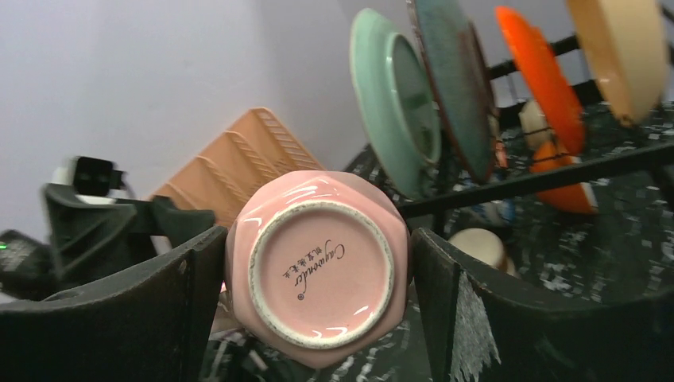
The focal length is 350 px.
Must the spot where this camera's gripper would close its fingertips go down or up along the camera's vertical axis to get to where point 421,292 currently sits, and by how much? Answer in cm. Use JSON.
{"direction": "down", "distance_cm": 2.0}

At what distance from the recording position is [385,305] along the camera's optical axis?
0.363 ft

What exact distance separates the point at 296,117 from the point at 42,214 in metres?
0.541

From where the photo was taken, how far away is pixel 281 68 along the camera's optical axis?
81.6cm

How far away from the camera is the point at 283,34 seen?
807 millimetres

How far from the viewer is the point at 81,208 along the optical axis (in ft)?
0.931

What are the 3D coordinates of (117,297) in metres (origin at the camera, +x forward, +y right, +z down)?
(0.073, -0.047, 0.022)

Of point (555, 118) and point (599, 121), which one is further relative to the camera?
point (599, 121)

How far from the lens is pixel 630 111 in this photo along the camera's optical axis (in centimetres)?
24.6

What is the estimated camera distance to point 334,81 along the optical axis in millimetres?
913

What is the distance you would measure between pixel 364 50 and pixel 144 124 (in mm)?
537

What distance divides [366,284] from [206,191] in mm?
695

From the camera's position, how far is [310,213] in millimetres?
111

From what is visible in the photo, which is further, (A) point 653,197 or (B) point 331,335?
(A) point 653,197

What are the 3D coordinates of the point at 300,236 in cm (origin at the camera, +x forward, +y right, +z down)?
(11.1, -1.2, 1.4)

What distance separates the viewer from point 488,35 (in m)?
0.692

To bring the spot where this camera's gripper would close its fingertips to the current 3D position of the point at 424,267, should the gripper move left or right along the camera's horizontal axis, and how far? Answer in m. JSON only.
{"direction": "right", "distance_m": 0.040}

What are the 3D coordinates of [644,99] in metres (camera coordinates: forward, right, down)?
(0.235, 0.212, -0.066)

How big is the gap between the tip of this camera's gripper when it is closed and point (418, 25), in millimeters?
168

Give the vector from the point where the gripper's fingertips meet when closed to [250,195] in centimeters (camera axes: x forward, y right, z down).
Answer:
(65.6, -19.5, -1.6)

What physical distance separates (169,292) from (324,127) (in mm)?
846

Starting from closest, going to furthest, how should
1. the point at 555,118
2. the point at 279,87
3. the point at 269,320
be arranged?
the point at 269,320 < the point at 555,118 < the point at 279,87

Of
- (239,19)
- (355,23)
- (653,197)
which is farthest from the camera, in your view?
(239,19)

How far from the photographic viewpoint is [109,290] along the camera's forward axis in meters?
0.078

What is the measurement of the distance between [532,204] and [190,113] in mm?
663

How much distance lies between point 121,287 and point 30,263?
35.3 centimetres

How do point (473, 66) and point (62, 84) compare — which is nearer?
point (473, 66)
